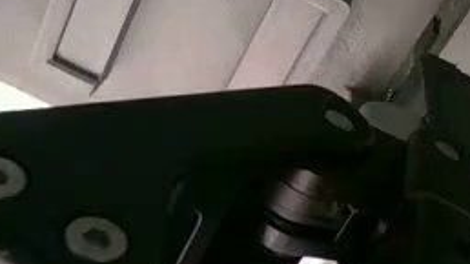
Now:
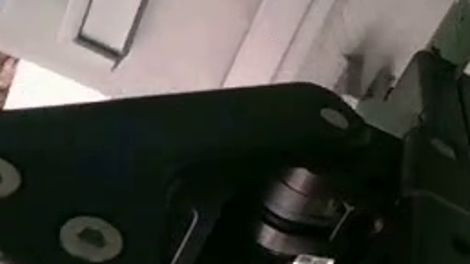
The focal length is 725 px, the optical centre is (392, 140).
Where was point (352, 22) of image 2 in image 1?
[358, 53]
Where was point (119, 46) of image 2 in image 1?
[98, 69]
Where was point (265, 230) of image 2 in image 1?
on the gripper
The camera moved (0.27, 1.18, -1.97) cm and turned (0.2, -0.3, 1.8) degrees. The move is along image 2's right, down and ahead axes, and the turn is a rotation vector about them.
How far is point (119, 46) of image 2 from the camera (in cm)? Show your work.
In image 1: (98, 69)
Lens distortion: small
With the camera's turn undone = (98, 69) rotated by (-0.2, 0.3, -1.8) degrees = (100, 81)
Shift in y = 81 - 46 = 35 px
Pixels from centre = 81 - 140 = -59 px
Depth = (focal length × move down - pixels from centre × move ahead) / shift = (725 × 1.18 - (-59) × (-1.97)) / 35 = (855.5 - 116.23) / 35 = 739.27 / 35 = 21.1 cm
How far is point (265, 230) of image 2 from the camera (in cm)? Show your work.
In image 1: it moves with the camera, so can't triangulate
Depth ≈ 11.1 cm
